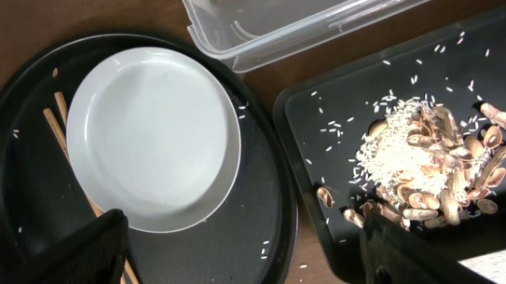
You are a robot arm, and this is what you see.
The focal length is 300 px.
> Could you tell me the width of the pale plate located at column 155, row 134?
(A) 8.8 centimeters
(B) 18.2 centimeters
(B) 18.2 centimeters
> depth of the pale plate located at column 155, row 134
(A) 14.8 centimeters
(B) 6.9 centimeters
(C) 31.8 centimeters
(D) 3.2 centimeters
(C) 31.8 centimeters
